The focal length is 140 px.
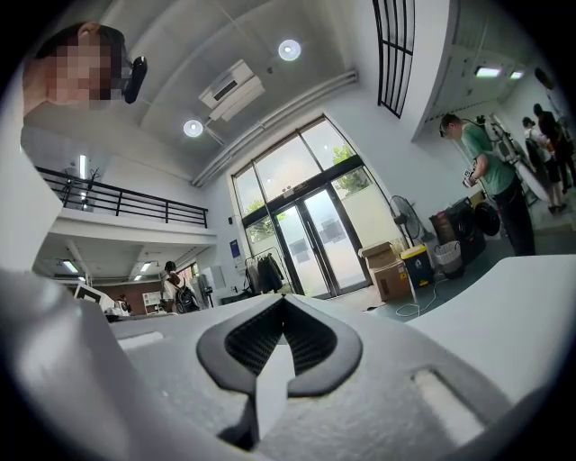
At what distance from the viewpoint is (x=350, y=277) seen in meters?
2.552

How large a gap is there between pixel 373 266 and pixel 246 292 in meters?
2.776

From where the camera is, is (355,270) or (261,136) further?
(261,136)

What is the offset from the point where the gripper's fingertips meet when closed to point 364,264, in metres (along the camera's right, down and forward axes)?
(1.597, 0.690, 2.342)

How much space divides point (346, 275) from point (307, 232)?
1.234 meters

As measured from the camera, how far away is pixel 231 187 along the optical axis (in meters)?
4.053

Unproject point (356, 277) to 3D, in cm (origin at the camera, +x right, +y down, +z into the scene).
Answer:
(145.5, 103.2, 249.5)

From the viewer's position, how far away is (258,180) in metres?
3.779

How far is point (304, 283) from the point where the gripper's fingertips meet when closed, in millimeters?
3114

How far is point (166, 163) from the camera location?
329.1 centimetres

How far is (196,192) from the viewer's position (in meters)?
4.156

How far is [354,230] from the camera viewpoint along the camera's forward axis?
261.1 cm

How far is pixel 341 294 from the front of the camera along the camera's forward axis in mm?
2558

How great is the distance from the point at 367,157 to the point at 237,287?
4.330 meters

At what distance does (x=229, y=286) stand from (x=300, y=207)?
283.1 cm

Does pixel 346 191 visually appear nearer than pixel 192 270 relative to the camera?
Yes

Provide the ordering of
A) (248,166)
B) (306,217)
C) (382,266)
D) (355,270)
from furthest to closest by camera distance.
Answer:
(248,166) > (306,217) > (355,270) > (382,266)

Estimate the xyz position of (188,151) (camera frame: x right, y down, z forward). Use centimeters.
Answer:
(-341.6, -266.5, 386.6)

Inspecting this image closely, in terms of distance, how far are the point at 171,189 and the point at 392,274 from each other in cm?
548.3

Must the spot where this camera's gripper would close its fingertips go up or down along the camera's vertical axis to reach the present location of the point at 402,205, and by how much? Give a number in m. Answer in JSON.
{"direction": "up", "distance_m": 0.432}

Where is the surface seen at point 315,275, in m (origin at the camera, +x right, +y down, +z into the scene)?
(0.662, 1.074, 2.858)

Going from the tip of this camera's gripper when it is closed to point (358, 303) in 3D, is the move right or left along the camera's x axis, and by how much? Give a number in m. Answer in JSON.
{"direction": "right", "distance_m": 1.202}

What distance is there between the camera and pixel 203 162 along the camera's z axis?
14.912 feet

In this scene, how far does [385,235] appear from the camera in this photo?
7.642ft

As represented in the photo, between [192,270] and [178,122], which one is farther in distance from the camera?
[192,270]

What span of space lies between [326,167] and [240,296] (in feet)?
12.409

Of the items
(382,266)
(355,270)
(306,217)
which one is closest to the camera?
(382,266)
